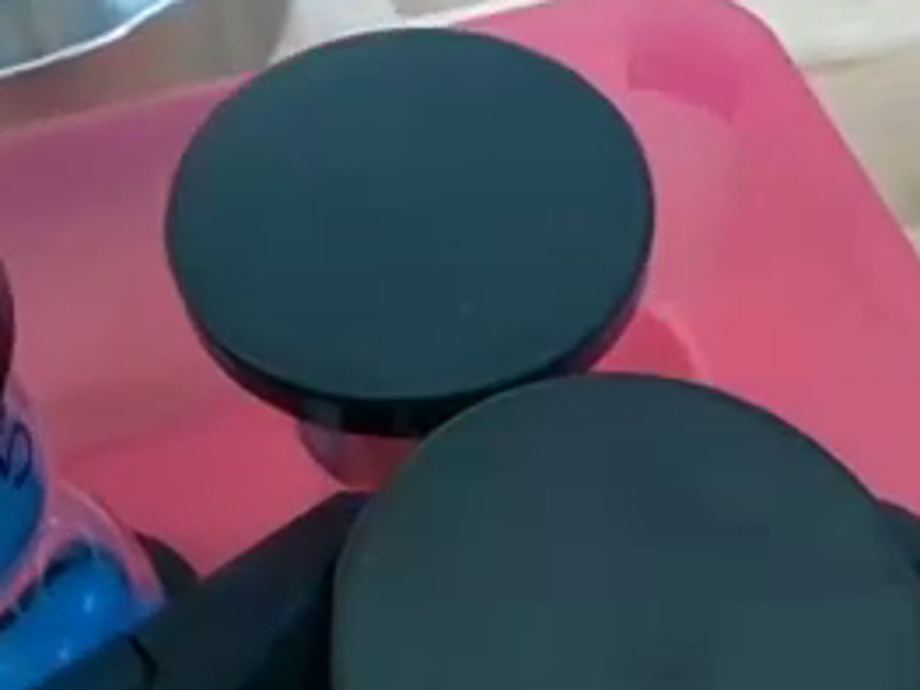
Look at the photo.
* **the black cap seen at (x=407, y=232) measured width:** 1.7 inches
